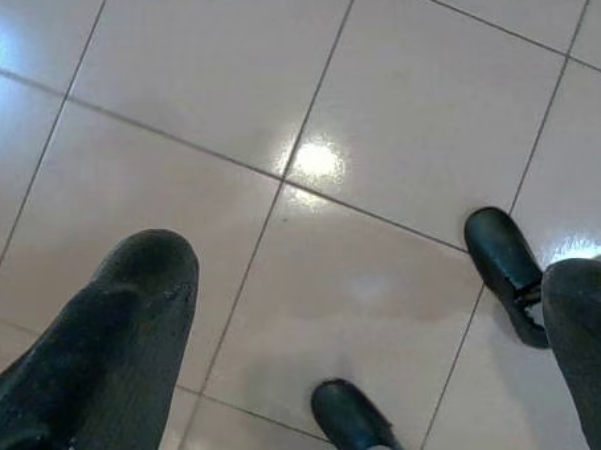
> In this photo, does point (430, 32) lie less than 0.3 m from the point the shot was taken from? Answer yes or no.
no
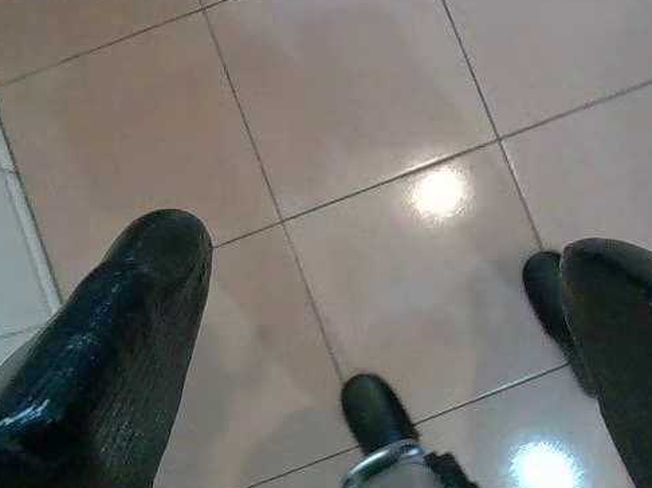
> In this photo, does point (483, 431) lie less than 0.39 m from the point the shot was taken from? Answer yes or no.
no
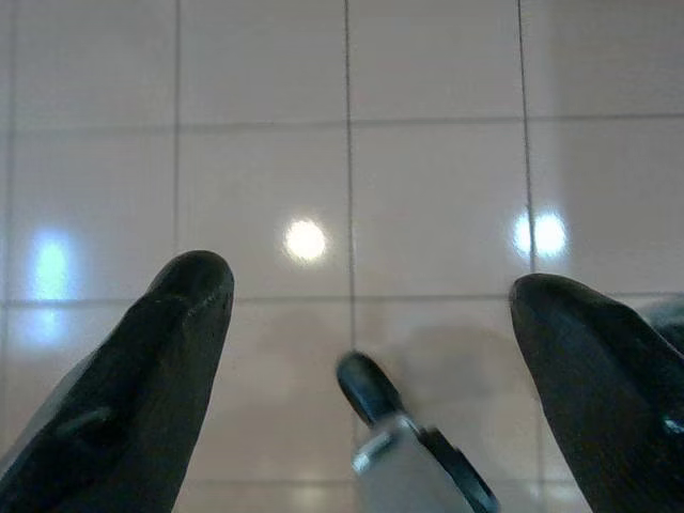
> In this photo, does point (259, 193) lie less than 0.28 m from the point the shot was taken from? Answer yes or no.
no
